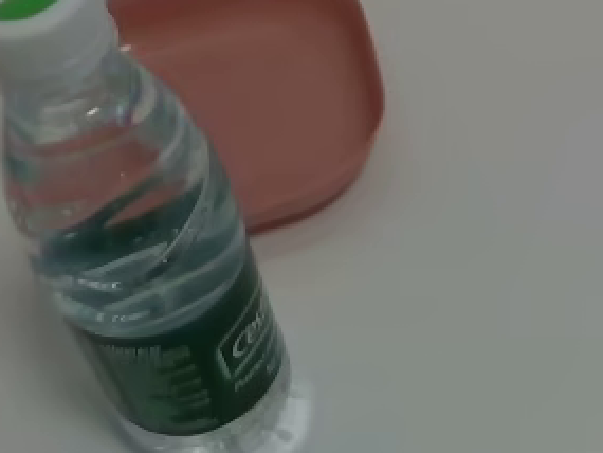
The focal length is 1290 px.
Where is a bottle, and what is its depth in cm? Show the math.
Pixel: (123, 208)
Opposite edges: (30, 250), (224, 171)
Size in pixels = √((224 - 30)² + (250 - 171)²) = 209 px
Actual size ≈ 5.1 cm
Depth = focal length × actual size / size in pixels = 1290 × 5.1 / 209 = 31.5 cm
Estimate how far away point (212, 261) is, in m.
0.32
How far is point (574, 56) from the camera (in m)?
0.47
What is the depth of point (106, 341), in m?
0.33
